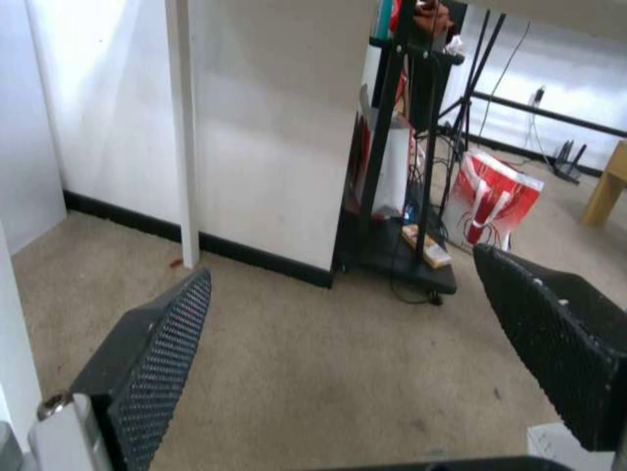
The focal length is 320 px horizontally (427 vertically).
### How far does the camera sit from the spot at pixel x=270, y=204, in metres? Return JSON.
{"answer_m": 0.950}

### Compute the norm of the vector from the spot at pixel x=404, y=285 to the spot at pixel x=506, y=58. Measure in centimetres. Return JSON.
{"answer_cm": 220.1}

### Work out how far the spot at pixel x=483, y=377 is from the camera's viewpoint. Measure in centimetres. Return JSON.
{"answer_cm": 88.8}

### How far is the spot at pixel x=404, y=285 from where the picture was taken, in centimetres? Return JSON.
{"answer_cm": 111.1}

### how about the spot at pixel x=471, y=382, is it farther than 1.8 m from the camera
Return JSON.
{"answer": false}

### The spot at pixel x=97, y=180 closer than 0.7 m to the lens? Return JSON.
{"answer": false}

